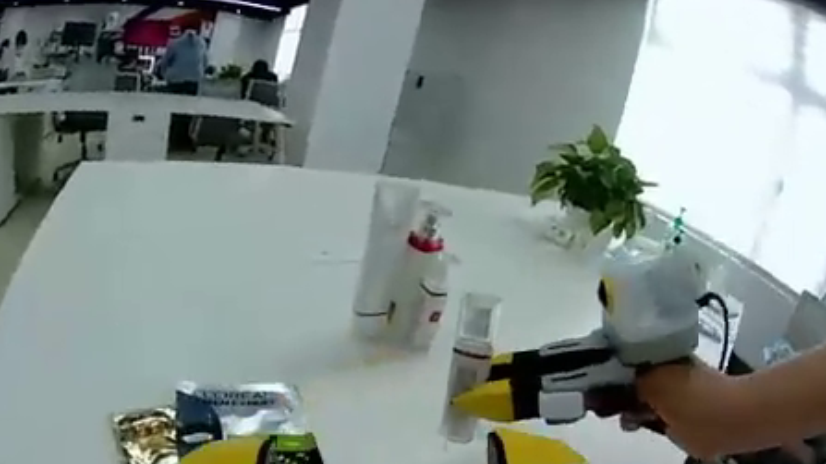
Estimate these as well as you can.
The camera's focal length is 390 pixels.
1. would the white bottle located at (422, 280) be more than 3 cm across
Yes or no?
yes
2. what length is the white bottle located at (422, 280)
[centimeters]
approx. 16.8 cm
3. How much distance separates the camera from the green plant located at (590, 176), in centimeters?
approx. 97.0 cm
